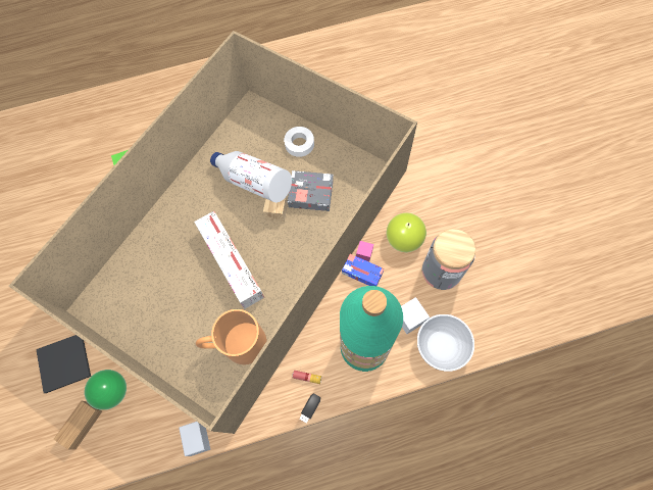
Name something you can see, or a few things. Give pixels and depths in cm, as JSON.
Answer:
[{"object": "box", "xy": [229, 259], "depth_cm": 93.5}, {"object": "block", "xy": [78, 426], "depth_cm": 85.8}, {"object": "bottle", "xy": [368, 327], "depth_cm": 66.0}]

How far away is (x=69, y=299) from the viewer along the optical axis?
94.9cm

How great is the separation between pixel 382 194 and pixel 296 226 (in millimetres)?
183

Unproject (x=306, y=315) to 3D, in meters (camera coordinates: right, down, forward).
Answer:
(-0.035, 0.125, 0.901)

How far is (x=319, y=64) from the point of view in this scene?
115.3 cm

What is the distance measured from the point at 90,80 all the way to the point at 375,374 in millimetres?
1749

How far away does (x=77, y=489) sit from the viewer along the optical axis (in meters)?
0.847

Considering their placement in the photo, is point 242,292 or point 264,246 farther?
point 264,246

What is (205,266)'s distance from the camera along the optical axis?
0.981 metres

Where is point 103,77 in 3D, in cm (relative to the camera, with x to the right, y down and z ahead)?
(-88.3, -66.5, 202.0)

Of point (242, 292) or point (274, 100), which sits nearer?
point (242, 292)

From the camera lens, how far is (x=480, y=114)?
3.583 feet

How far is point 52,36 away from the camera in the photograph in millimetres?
2105

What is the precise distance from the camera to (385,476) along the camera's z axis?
146.6 centimetres

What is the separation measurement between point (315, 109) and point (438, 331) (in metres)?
0.500

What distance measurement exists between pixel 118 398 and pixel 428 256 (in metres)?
0.580

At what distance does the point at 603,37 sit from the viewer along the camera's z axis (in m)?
1.158

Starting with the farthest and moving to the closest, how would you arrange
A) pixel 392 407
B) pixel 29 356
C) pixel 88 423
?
pixel 392 407
pixel 29 356
pixel 88 423
